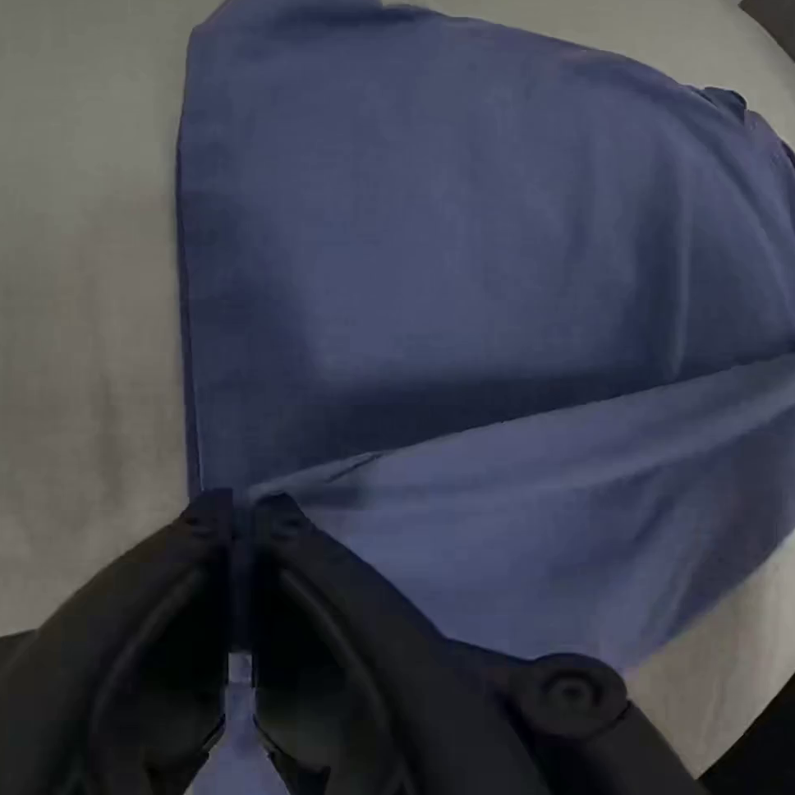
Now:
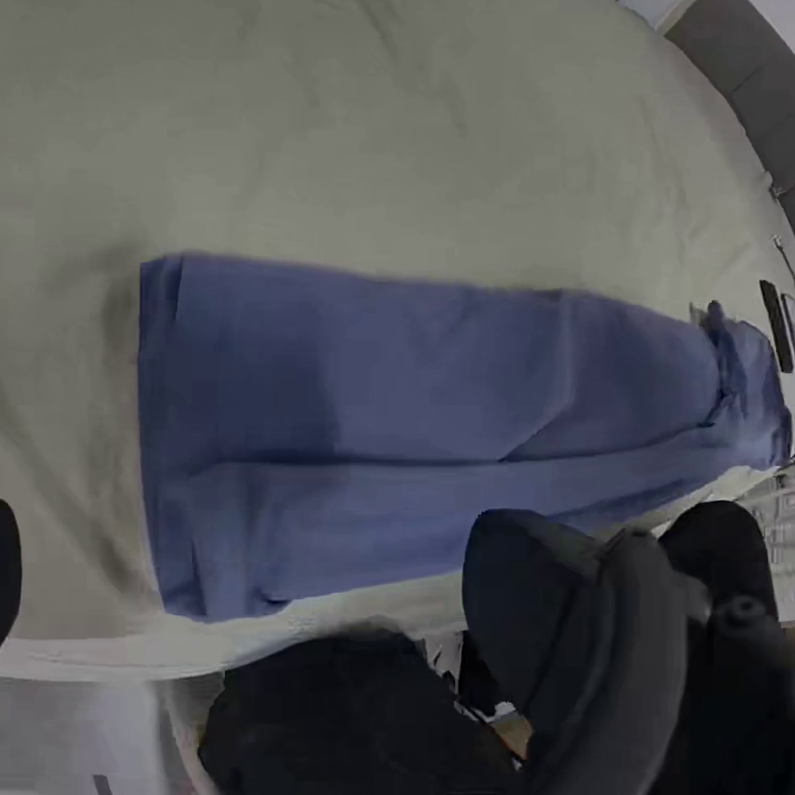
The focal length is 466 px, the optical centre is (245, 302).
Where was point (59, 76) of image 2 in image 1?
out of view
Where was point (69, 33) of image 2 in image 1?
out of view
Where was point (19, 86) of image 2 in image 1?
out of view
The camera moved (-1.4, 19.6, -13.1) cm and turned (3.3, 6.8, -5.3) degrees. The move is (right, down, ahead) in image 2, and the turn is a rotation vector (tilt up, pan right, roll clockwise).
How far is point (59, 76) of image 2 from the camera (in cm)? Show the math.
Match in image 1: out of view, so can't triangulate
Depth: about 24.2 cm
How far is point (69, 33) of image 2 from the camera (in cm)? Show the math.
Match in image 1: out of view, so can't triangulate
Depth: about 25.7 cm
